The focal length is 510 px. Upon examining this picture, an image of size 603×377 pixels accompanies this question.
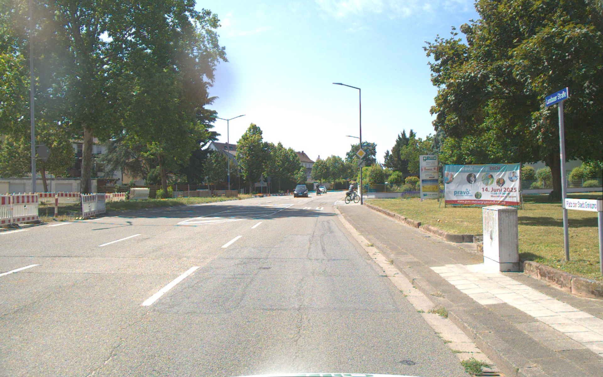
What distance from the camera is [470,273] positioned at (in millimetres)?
8181

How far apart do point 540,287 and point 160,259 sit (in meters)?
7.04

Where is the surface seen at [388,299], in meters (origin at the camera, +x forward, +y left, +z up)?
(6.96, -1.12, -1.49)

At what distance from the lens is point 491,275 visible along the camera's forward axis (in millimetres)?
7871

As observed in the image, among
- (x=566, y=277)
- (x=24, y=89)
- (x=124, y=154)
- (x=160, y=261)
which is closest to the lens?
(x=566, y=277)

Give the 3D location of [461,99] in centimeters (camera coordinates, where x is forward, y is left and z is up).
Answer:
(1459, -446, 236)

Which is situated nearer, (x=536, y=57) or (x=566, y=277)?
(x=566, y=277)

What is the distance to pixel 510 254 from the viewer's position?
7.95 meters

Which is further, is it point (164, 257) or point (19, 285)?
point (164, 257)

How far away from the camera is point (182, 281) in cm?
815

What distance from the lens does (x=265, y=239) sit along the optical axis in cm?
1450

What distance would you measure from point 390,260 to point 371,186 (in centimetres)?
4606

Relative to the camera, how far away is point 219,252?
38.0 ft

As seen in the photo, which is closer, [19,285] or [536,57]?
[19,285]

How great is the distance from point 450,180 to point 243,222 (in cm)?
1003

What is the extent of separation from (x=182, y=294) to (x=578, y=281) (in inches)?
208

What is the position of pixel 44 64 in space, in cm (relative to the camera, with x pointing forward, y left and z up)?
(2639, 1364, 597)

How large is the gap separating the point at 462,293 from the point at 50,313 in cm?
529

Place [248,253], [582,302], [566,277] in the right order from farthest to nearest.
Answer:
[248,253] → [566,277] → [582,302]

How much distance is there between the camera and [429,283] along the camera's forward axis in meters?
7.81

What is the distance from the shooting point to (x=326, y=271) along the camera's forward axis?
9123mm

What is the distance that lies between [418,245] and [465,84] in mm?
4858

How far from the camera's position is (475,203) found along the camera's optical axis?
2346 cm
